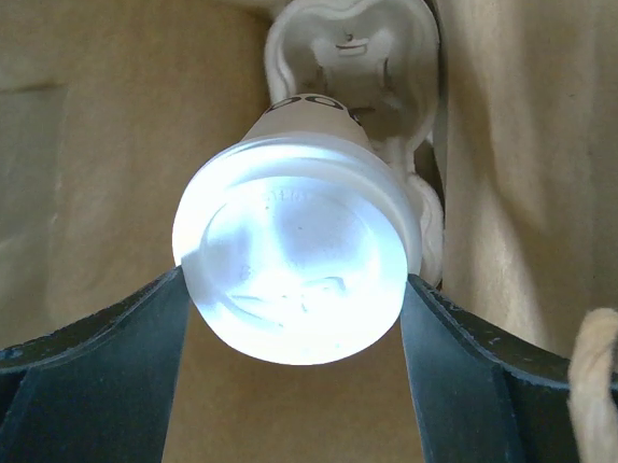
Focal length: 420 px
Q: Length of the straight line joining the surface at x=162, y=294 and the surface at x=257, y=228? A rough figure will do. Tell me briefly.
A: Straight line: 3 cm.
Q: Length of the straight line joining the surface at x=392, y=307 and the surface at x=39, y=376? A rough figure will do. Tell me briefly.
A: Straight line: 11 cm.
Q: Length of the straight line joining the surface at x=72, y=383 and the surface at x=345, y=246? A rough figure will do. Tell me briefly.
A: Straight line: 8 cm.
